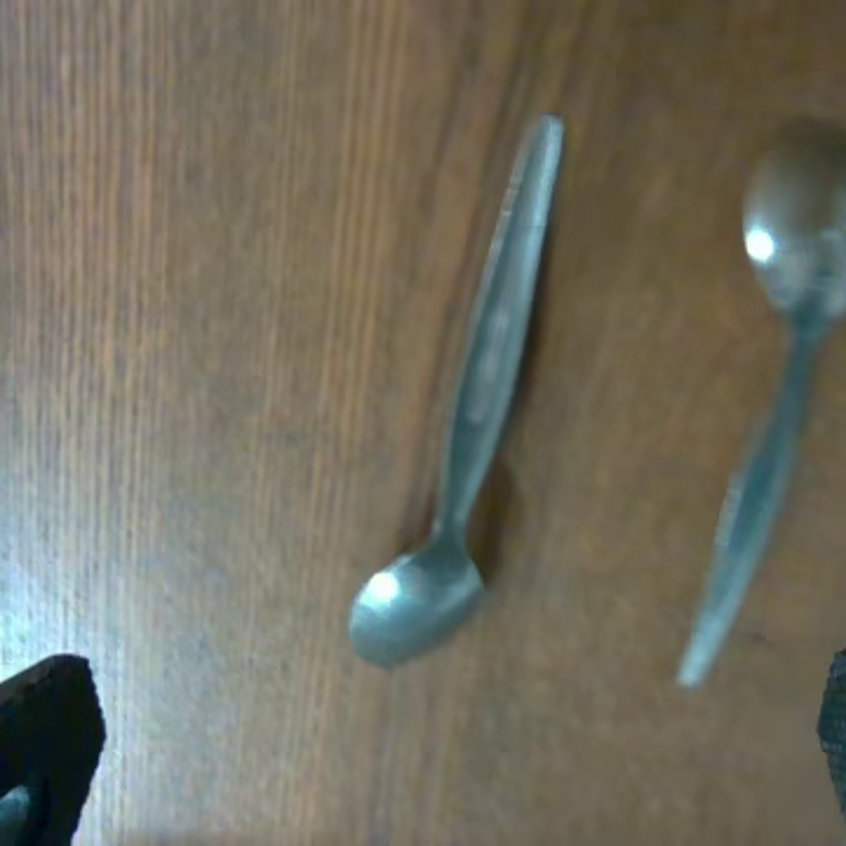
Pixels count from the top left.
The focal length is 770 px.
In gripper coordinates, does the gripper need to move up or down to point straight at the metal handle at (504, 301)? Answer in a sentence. For pointing at the metal handle at (504, 301), the required vertical shift in the gripper's own frame is up.
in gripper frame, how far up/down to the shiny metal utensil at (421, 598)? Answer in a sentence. The gripper's vertical error to the shiny metal utensil at (421, 598), expressed in its own frame, is 0.038 meters down.
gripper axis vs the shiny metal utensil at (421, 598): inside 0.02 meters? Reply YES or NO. NO
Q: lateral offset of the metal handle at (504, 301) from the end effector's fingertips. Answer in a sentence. The arm's lateral step to align the jaws with the metal handle at (504, 301) is 0.008 meters right.
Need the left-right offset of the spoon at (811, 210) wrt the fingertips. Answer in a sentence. The lateral offset of the spoon at (811, 210) from the gripper fingertips is 0.076 meters right.
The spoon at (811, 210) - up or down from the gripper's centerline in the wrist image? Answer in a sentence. In image space, the end effector points at the spoon at (811, 210) after moving up.
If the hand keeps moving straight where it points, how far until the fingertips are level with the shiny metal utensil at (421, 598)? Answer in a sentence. The axial distance from the jaws to the shiny metal utensil at (421, 598) is 0.066 meters.
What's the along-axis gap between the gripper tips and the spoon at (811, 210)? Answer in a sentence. The forward distance from the fingertips along the tool axis to the spoon at (811, 210) is 0.099 meters.
